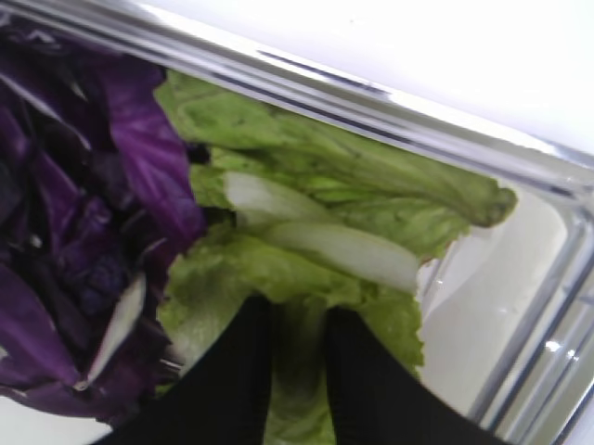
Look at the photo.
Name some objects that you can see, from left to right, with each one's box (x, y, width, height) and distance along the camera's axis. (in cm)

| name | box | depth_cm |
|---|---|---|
| clear plastic container | [0, 0, 594, 445] | 14.6 |
| purple cabbage | [0, 15, 205, 410] | 11.9 |

